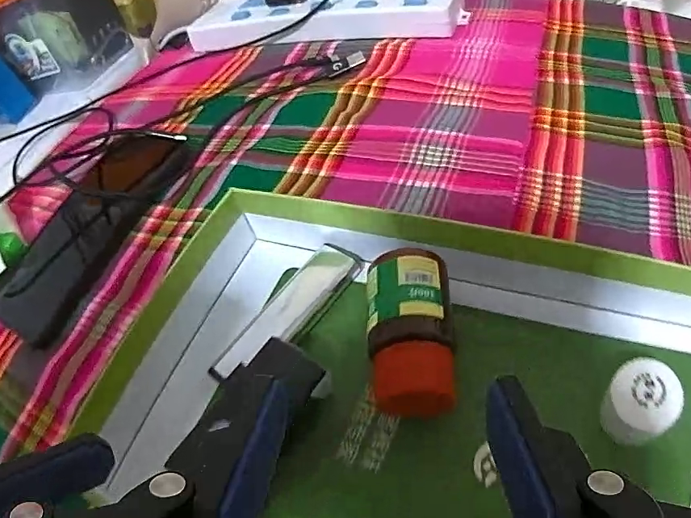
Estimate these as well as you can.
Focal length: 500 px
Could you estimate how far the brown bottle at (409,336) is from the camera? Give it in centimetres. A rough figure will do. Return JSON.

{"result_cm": 16}

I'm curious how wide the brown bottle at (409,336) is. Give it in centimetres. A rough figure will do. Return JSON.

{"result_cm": 3}

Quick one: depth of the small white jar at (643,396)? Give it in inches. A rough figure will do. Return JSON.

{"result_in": 6}

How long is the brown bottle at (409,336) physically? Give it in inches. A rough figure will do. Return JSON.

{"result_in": 2}

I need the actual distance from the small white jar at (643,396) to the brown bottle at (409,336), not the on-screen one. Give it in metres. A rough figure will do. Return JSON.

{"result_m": 0.08}

